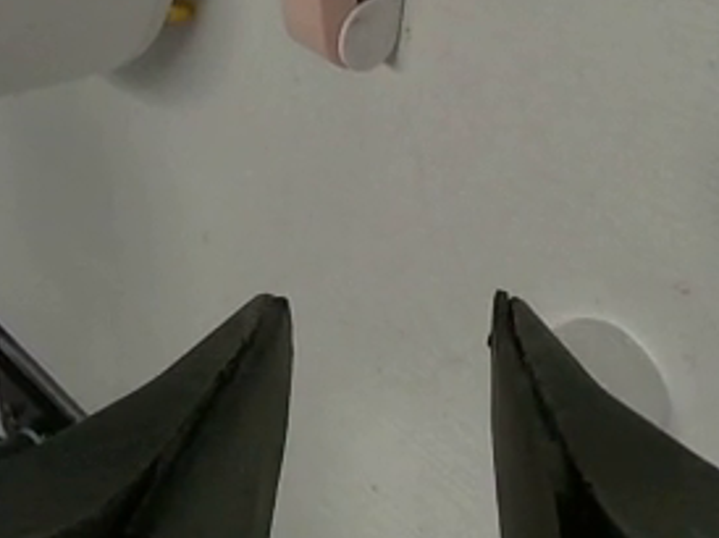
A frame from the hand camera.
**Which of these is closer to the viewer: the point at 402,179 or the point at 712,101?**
point at 712,101

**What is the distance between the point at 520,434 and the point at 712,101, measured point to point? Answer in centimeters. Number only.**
19

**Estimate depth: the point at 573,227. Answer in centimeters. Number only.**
32

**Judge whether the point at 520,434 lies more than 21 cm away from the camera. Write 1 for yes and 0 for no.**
0

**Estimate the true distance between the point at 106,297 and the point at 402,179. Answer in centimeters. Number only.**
30

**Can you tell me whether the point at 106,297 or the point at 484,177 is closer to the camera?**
point at 484,177

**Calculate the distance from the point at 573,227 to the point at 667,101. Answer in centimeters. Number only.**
6

